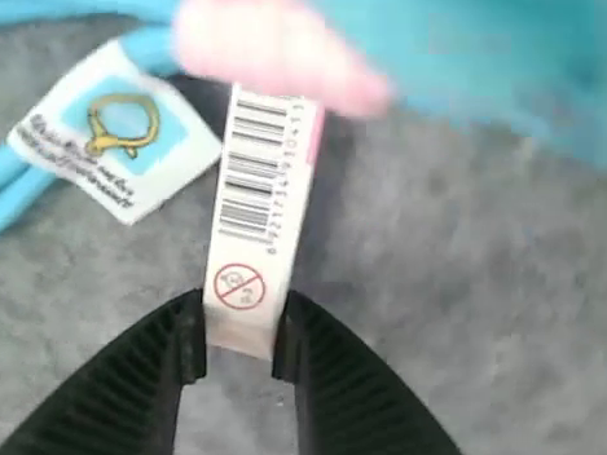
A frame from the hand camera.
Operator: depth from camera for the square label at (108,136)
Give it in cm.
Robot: 10
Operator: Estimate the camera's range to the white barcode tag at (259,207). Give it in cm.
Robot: 11
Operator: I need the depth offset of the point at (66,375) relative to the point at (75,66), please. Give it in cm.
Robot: 3
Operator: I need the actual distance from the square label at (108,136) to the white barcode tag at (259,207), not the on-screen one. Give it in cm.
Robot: 3
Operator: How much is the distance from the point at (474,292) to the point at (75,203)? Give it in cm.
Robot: 9
